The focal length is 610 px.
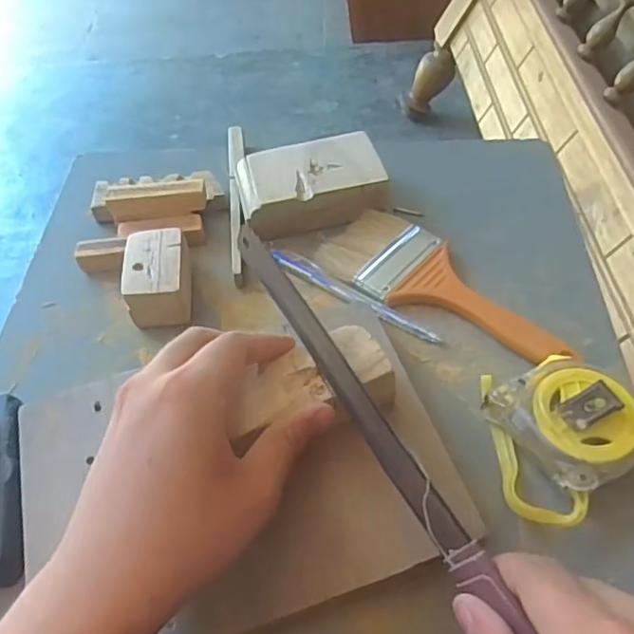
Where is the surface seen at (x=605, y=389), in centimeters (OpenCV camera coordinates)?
(15.2, 3.8, 32.2)

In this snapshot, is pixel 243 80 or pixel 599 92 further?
pixel 243 80

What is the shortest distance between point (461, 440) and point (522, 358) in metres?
0.068

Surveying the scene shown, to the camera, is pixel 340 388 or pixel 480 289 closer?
pixel 340 388

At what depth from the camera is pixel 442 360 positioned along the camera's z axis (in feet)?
1.242

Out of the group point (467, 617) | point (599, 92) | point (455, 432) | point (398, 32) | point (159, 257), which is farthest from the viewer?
point (398, 32)

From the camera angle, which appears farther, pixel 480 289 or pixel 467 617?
pixel 480 289

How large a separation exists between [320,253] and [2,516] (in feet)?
0.817

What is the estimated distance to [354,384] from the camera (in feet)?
0.959

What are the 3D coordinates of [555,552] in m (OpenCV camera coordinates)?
(0.121, 0.120, 0.309)

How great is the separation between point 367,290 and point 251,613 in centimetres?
20.7

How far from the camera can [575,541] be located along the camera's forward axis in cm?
31.0

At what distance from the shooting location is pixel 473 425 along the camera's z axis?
1.150 ft

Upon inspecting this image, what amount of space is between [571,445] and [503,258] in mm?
160

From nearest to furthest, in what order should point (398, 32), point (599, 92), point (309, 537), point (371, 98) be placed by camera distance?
point (309, 537)
point (599, 92)
point (371, 98)
point (398, 32)

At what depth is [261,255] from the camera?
33.6 centimetres

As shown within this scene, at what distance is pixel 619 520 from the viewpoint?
1.027 ft

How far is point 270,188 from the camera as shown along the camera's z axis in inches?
16.80

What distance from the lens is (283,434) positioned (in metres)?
0.283

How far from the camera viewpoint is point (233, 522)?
0.790ft

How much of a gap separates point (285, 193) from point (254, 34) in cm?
186.0

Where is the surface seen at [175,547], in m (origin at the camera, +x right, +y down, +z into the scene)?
(-0.052, 0.085, 0.225)

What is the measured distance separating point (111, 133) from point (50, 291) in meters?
0.996
